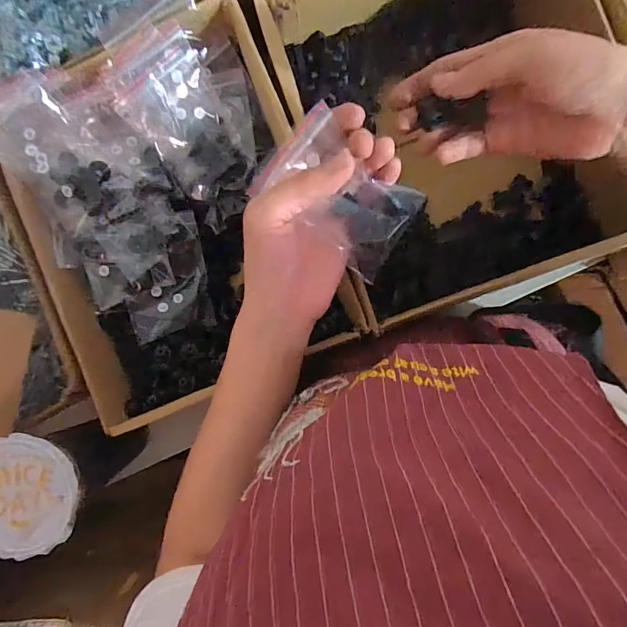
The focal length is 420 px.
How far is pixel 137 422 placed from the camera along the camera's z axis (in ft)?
1.218

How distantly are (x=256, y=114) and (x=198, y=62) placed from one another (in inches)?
2.62

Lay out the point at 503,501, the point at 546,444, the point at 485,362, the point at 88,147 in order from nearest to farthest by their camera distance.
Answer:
1. the point at 503,501
2. the point at 546,444
3. the point at 485,362
4. the point at 88,147

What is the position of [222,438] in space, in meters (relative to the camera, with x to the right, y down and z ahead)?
(-0.070, 0.095, 0.317)

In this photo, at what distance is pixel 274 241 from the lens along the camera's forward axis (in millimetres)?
269

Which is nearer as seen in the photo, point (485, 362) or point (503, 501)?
point (503, 501)

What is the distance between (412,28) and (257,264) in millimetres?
335

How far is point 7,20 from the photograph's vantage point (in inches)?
15.04

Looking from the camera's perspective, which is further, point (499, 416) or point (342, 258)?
point (342, 258)

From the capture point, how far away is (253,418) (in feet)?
0.999

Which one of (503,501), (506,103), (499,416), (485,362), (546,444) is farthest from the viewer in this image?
(506,103)

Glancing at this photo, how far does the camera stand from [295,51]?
1.408 ft

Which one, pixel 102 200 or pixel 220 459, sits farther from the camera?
pixel 102 200

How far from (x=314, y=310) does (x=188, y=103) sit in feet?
0.810

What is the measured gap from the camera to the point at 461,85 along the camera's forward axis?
0.294 meters

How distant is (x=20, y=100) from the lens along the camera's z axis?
0.337 metres

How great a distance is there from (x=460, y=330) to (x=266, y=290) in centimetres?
18.3

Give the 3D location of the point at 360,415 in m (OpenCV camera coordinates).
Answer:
(0.026, 0.056, 0.233)

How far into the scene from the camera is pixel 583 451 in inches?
7.71

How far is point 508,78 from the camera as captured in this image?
0.909 ft

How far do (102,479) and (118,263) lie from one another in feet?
0.771

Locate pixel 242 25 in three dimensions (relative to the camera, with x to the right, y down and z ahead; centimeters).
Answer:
(-6.1, -24.5, 36.5)

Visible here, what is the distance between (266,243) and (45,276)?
0.751 feet
